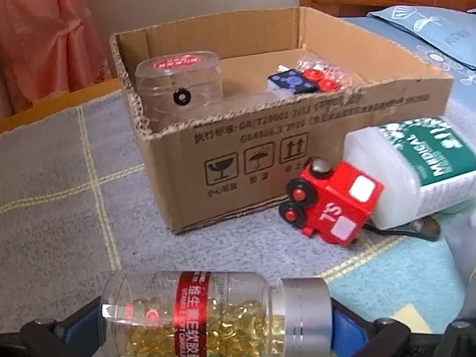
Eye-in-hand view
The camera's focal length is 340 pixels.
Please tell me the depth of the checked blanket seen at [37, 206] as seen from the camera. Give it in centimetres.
24.6 cm
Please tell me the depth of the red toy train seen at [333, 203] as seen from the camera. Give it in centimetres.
18.0 cm
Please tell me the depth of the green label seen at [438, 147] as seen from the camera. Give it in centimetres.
18.0 cm
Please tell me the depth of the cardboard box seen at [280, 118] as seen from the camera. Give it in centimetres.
18.5 cm
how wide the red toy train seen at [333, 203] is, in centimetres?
4.8 cm
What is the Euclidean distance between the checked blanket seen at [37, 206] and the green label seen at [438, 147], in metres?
0.291 m
